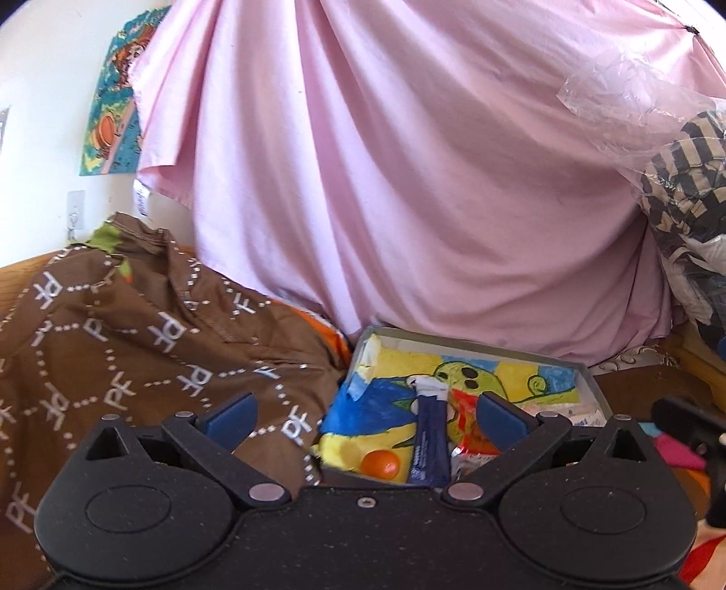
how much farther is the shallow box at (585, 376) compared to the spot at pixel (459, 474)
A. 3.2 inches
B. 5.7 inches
B. 5.7 inches
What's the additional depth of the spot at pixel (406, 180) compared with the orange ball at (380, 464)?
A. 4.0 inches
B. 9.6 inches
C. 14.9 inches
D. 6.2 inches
D. 6.2 inches
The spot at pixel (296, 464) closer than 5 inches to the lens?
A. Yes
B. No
B. No
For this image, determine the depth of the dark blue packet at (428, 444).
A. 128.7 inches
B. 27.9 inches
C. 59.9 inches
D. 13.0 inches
D. 13.0 inches
